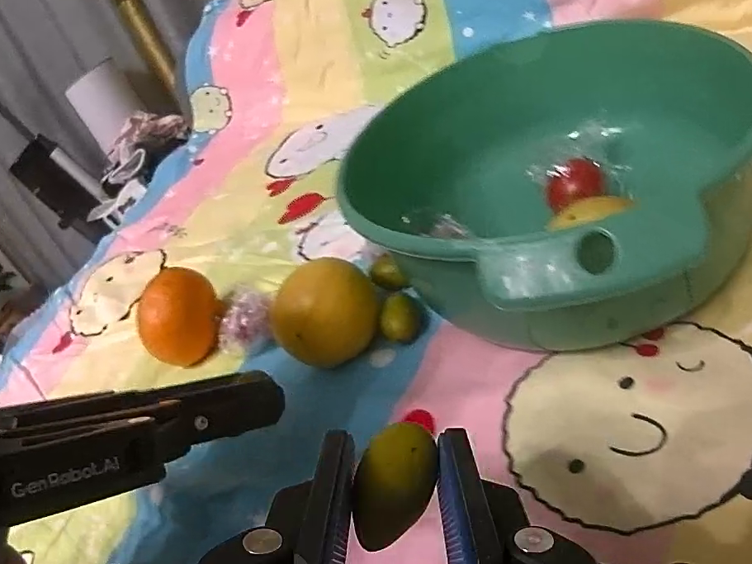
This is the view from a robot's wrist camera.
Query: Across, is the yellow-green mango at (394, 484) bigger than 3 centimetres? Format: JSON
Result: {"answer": false}
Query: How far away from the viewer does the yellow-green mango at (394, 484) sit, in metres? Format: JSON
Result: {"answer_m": 0.11}
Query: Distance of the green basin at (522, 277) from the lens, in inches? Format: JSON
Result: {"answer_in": 6}
